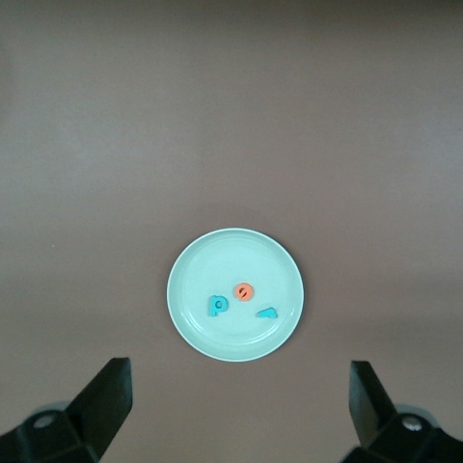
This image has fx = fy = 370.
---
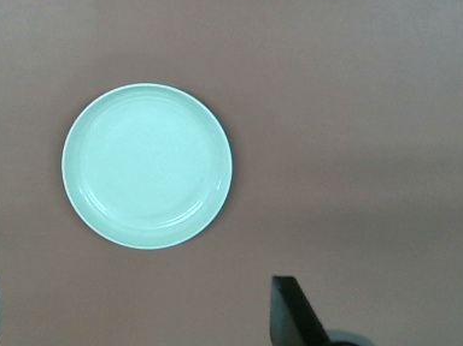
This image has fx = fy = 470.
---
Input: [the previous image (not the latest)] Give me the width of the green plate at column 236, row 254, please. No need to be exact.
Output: Maybe 0.20m.
